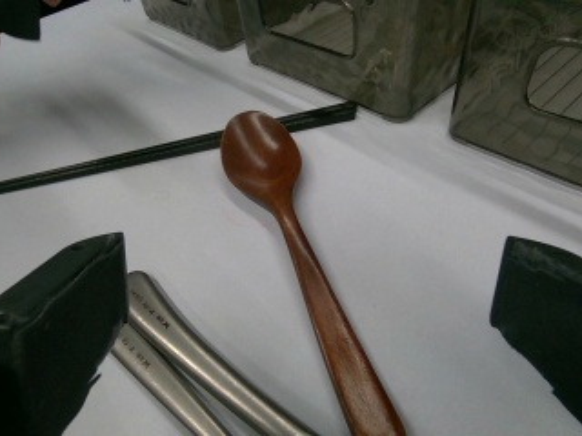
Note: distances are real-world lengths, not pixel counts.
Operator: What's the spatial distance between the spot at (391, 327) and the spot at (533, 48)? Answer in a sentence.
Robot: The distance from the spot at (391, 327) to the spot at (533, 48) is 12.5 cm.
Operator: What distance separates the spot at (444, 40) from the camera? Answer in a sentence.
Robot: The estimated depth of the spot at (444, 40) from the camera is 21.7 cm.
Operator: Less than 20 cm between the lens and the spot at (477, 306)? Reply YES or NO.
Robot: YES
